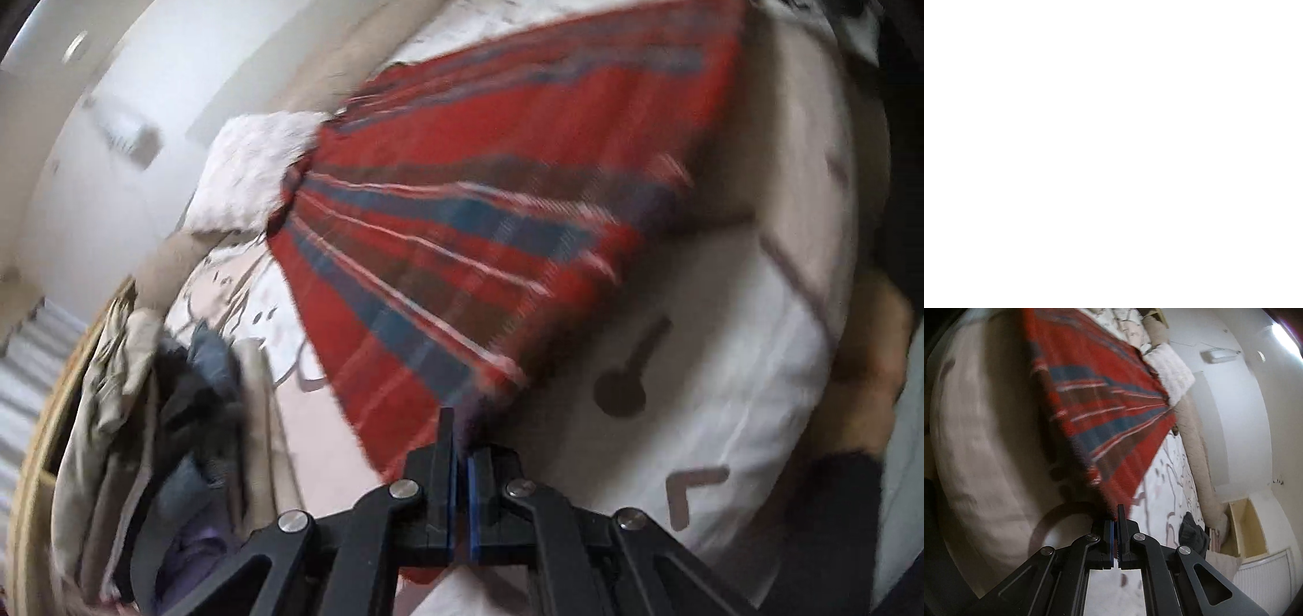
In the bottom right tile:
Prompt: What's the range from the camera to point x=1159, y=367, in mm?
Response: 717 millimetres, roughly.

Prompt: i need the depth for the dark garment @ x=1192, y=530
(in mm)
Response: Maybe 466 millimetres.

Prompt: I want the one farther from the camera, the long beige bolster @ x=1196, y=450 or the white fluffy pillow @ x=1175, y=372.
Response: The long beige bolster is farther.

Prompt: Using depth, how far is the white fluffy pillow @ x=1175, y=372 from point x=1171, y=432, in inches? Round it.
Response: Estimated: 19 inches.

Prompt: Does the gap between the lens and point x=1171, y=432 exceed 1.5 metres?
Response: No

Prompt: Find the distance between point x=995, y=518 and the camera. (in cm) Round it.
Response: 8 centimetres or so.

